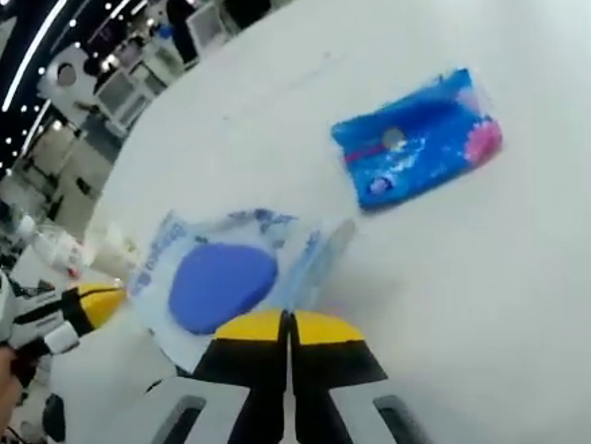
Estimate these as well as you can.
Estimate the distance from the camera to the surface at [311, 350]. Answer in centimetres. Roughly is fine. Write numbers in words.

eight centimetres

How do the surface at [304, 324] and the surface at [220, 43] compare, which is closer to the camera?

the surface at [304, 324]

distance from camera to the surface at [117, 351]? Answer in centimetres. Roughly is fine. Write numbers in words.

twenty-nine centimetres

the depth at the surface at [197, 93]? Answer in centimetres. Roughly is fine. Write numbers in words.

sixty-four centimetres

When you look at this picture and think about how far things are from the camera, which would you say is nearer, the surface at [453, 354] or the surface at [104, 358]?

the surface at [453, 354]

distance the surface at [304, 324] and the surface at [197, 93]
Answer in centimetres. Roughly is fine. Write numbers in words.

seventy centimetres

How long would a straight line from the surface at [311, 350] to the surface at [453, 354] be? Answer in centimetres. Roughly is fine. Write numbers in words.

eleven centimetres

